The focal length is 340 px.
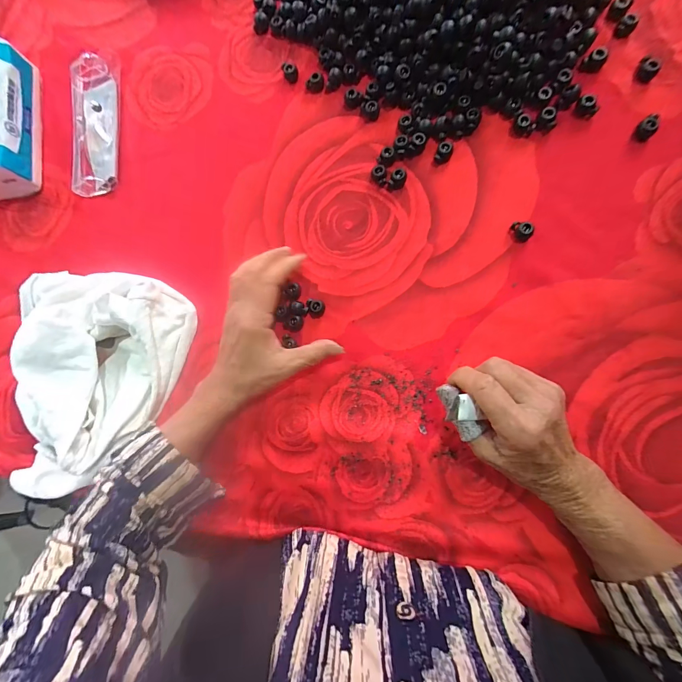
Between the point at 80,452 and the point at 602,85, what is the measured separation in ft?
1.950

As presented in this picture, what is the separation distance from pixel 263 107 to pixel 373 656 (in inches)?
18.70

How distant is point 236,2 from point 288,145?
0.184 metres

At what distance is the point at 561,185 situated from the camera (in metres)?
0.305

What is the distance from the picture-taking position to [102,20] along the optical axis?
409 millimetres

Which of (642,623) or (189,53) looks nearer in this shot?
(642,623)

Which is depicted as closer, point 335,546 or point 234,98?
point 335,546

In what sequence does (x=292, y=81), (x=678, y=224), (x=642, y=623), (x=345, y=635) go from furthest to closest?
(x=292, y=81), (x=678, y=224), (x=642, y=623), (x=345, y=635)

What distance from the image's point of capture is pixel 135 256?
388mm

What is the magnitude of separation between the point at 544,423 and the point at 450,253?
170 mm

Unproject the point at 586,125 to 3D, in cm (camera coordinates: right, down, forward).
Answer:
(22.2, -19.5, 30.7)

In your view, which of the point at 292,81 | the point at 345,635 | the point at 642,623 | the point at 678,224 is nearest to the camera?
the point at 345,635

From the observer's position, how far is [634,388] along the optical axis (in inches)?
11.13

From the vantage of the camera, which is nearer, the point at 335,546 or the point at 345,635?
the point at 345,635

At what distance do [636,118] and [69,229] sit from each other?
587 millimetres

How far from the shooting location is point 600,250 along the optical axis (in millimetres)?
294

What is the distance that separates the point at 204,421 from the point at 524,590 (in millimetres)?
302

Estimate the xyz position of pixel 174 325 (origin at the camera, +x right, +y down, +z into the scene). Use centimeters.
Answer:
(-17.1, -1.6, 34.9)

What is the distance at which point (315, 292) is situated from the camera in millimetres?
338

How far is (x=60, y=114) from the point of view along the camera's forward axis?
0.394m

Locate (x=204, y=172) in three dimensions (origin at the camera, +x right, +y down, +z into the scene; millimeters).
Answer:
(-149, -184, 370)

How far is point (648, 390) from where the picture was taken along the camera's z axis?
0.281 meters

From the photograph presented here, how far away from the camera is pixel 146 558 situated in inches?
11.41
